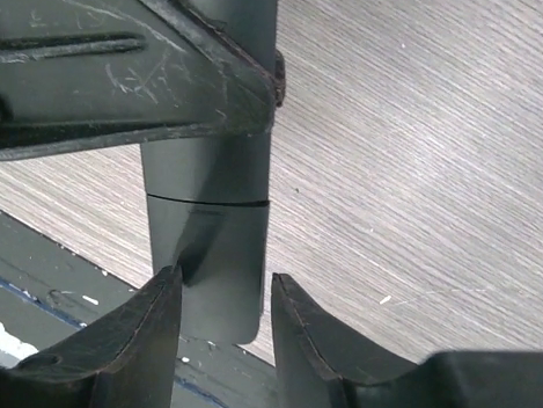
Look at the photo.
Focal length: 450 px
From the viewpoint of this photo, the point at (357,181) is 0.287 m away.
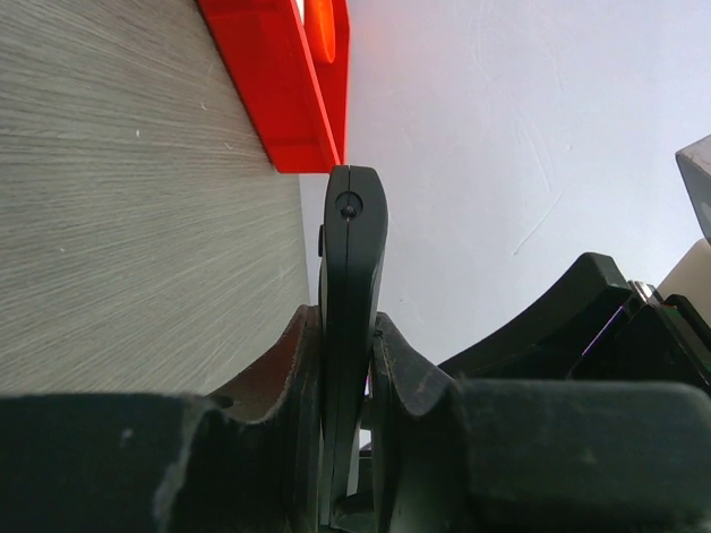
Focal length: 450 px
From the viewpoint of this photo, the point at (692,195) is 0.129 m away.
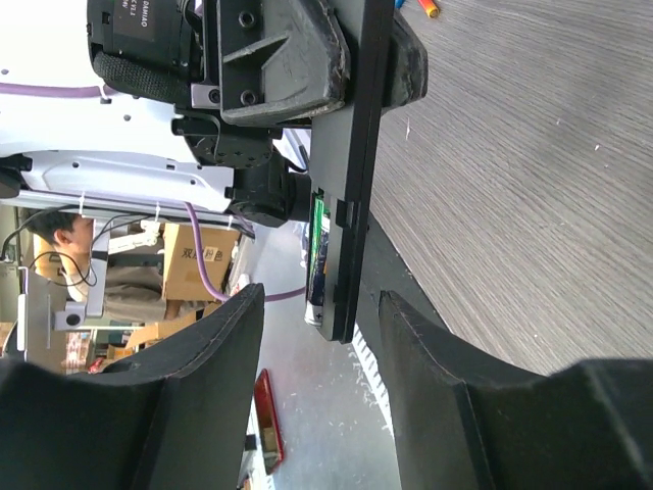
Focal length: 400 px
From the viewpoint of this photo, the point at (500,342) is 0.288 m away.
